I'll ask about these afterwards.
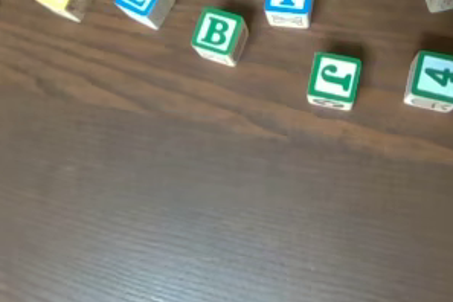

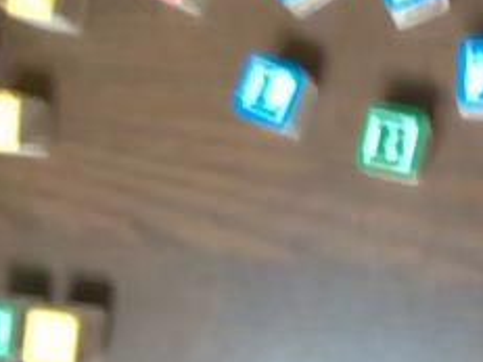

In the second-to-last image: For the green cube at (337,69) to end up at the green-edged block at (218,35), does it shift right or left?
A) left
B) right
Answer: A
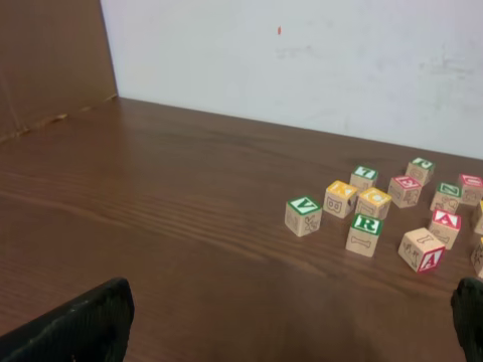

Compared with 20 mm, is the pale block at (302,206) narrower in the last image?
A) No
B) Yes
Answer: A
